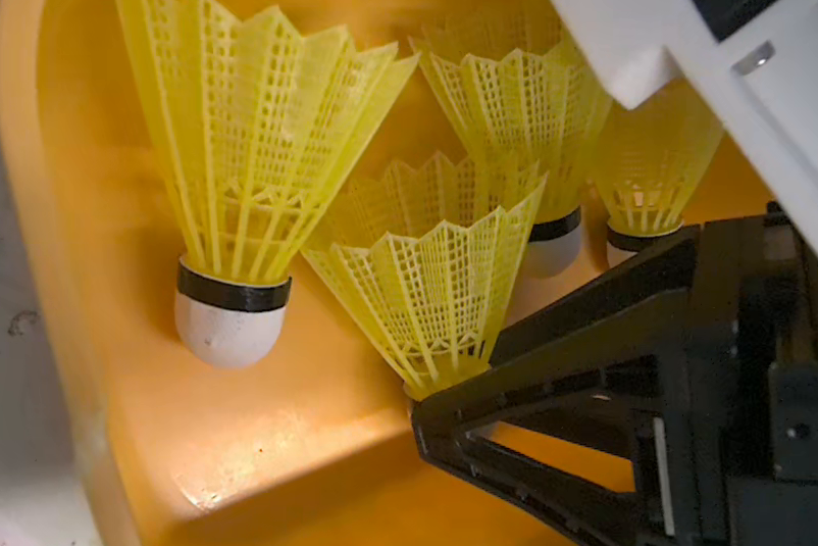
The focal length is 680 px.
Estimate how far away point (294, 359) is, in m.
0.197
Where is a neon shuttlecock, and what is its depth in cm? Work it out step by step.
Location: (264, 103)
Opposite edges: (177, 325), (267, 9)
Apparent size = sqrt((267 - 177)^2 + (325 - 9)^2) = 329 px
Physical size ≈ 6.8 cm
Depth = focal length * physical size / apparent size = 680 * 6.8 / 329 = 14.1 cm
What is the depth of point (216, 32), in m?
0.130
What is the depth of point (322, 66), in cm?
13.9
